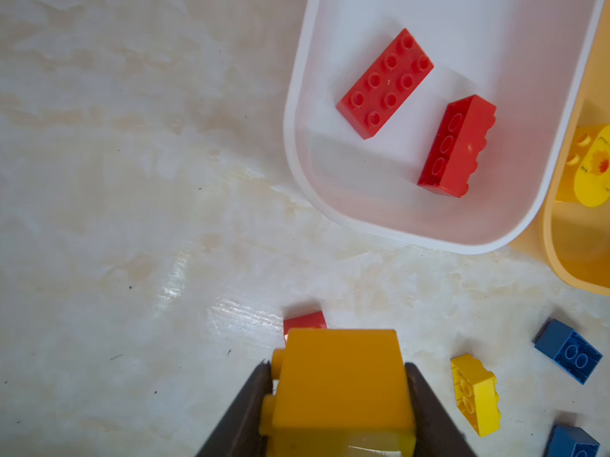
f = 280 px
- What is the direct line distance between point (491, 8) and the yellow brick at pixel (339, 388), in m? Reply in plain English.
- About 0.27 metres.
- What is the direct line distance between point (114, 165) and point (506, 50), in m? Reply in plain English.
- About 0.29 metres.
- What is the direct line distance between point (145, 300) and point (62, 382), in m? Reply in plain English.
- About 0.08 metres.
